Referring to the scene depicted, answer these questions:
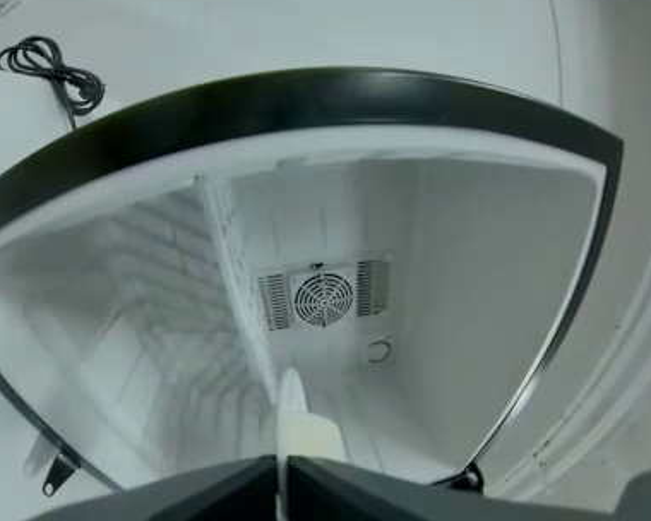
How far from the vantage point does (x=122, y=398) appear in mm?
194

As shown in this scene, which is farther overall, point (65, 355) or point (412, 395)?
point (412, 395)

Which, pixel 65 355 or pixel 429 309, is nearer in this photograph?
pixel 65 355

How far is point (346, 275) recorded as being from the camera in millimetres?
345

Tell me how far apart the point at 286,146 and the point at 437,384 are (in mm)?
350

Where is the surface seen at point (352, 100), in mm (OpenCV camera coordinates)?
(10, -57, 90)

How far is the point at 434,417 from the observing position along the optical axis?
1.045 ft

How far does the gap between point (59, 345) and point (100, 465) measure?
11.9 cm

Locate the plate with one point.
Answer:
[290, 422]

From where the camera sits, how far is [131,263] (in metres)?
0.267

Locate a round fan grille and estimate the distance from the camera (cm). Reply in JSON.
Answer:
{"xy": [324, 299], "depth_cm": 34.6}

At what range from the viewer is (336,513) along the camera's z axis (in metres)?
0.057

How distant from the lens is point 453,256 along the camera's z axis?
286 mm

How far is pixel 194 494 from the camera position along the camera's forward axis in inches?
1.90

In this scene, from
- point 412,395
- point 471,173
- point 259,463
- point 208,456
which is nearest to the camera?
point 259,463

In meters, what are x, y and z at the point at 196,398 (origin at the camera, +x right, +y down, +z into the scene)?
(-0.215, 0.224, 0.352)

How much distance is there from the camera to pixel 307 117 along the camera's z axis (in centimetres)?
8.9

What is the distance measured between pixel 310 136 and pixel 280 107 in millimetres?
14

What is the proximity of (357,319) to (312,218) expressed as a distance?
16.6 cm
